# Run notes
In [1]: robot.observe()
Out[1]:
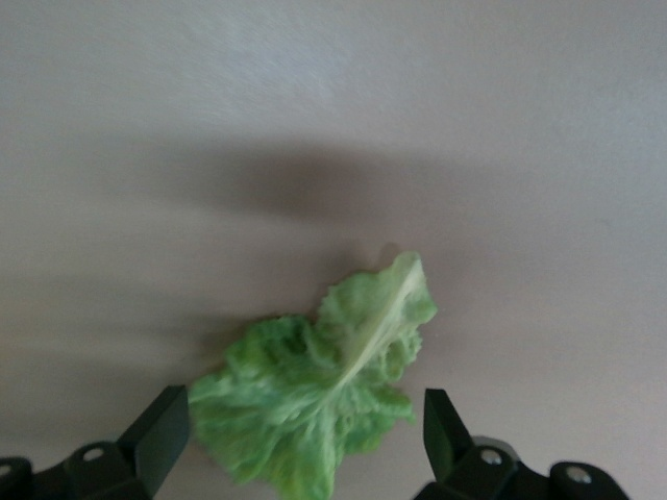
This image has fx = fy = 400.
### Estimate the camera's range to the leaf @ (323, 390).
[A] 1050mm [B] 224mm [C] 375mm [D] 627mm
[B] 224mm

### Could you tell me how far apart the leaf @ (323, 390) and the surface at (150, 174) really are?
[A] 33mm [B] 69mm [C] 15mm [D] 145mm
[D] 145mm

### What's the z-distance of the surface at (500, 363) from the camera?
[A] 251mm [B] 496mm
[A] 251mm

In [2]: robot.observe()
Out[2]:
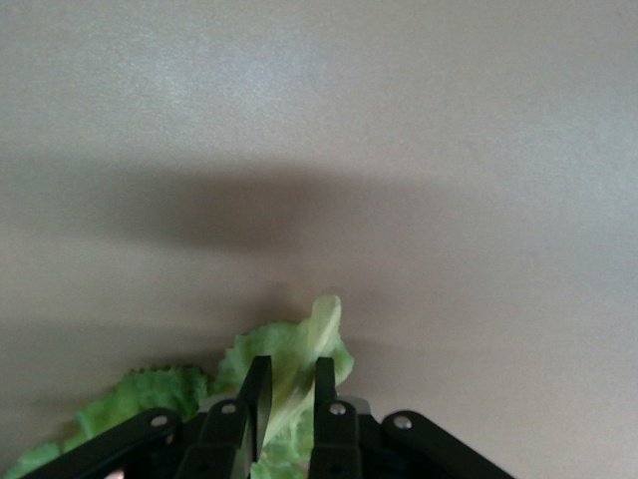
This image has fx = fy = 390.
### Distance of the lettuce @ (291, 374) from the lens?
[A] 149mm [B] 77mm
[A] 149mm

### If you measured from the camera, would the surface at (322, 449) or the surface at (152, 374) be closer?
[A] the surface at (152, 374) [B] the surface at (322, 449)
[B] the surface at (322, 449)

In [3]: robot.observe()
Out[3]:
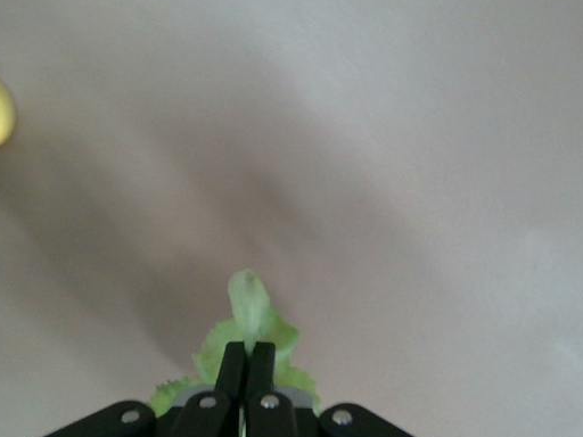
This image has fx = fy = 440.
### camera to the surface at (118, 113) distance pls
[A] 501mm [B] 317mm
[B] 317mm

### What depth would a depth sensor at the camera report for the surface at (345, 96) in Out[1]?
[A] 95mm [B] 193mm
[B] 193mm

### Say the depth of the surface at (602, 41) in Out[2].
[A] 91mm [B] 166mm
[B] 166mm

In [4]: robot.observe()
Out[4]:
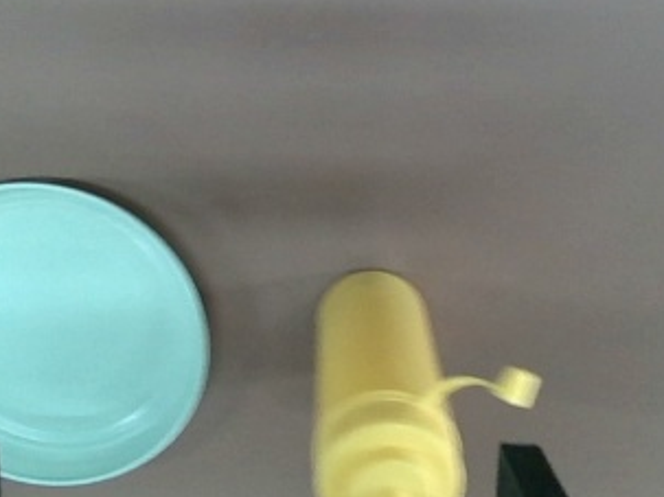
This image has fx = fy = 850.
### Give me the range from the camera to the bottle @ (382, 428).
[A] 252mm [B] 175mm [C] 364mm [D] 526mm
[C] 364mm

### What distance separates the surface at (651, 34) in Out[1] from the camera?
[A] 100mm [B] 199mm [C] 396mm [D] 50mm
[B] 199mm

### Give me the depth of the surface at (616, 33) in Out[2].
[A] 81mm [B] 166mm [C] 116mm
[B] 166mm

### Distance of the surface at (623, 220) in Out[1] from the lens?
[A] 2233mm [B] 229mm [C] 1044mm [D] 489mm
[B] 229mm

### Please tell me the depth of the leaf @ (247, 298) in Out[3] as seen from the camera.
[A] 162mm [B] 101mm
[A] 162mm

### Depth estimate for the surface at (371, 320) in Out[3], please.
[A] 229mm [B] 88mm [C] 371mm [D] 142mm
[C] 371mm

